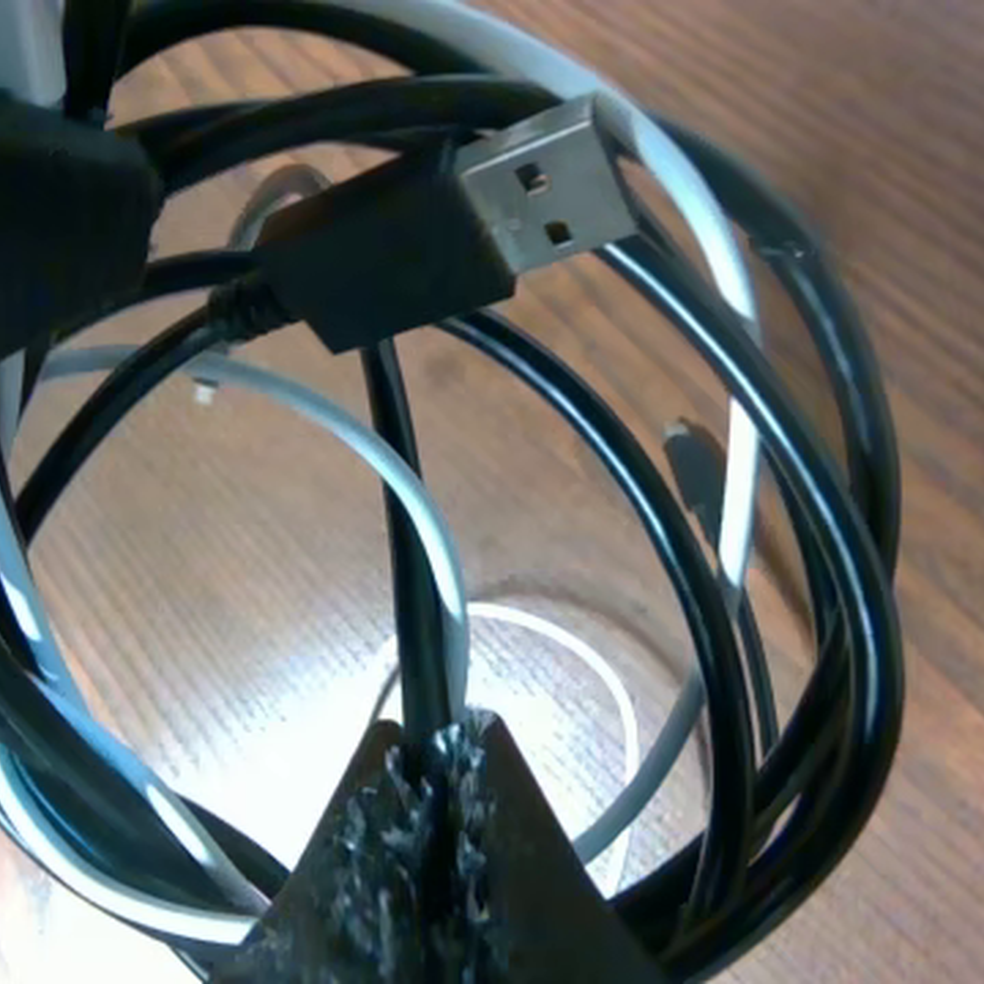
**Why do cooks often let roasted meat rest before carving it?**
Resting helps the meat hold on to its juices when it is cut.

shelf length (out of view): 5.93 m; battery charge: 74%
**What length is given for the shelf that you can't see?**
The shelf's length is given as 5.93 m.

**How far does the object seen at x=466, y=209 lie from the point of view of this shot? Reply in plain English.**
That's 7.6cm.

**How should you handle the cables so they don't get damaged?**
Grip gently, without sharp bends.

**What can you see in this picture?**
A bundle of coiled black and pale cables, one with a metal-tipped connector, lies on a wood-grain surface with dark gripper fingers at the bottom edge.

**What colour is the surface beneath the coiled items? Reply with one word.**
Brown

